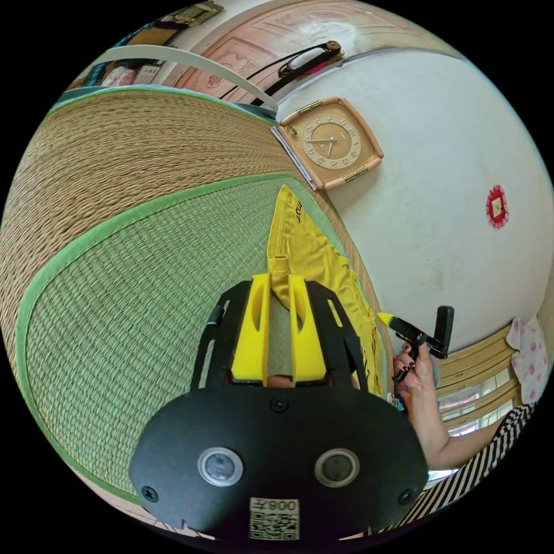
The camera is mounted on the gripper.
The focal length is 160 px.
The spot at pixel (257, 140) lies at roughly 31.4 centimetres from the camera.
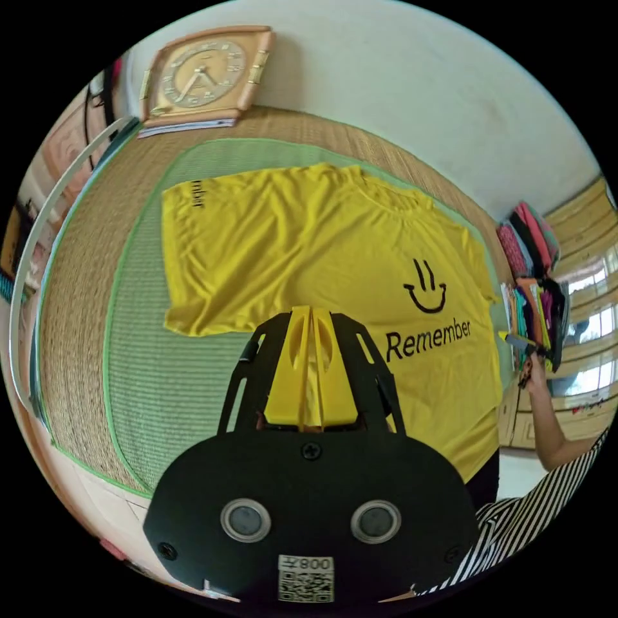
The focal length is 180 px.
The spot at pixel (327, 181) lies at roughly 27.7 centimetres from the camera.
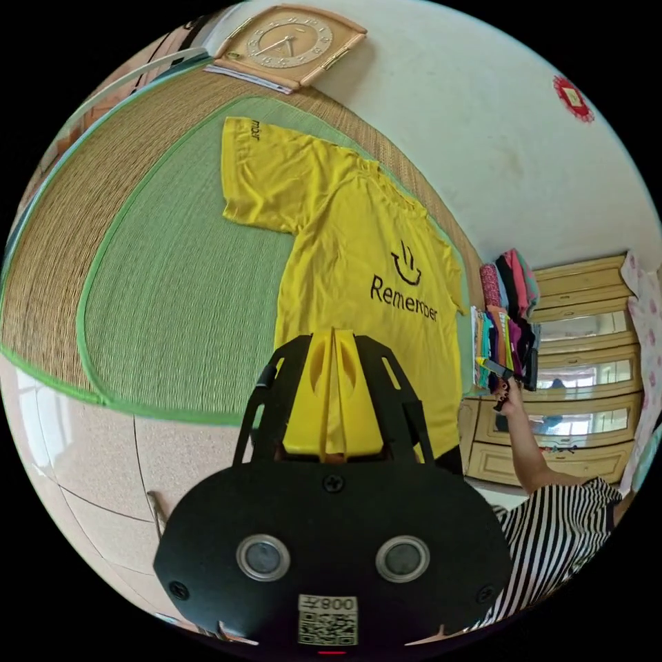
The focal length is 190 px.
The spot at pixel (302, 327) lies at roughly 23.1 centimetres from the camera.
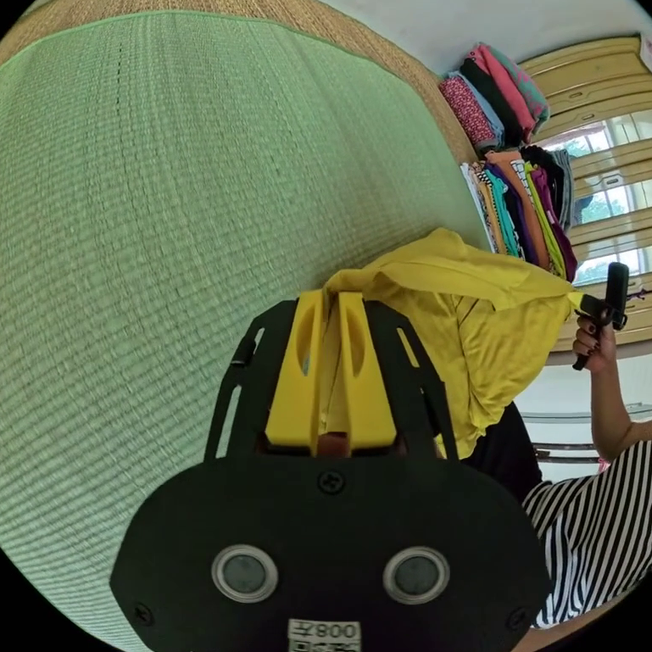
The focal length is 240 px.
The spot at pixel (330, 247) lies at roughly 17.6 centimetres from the camera.
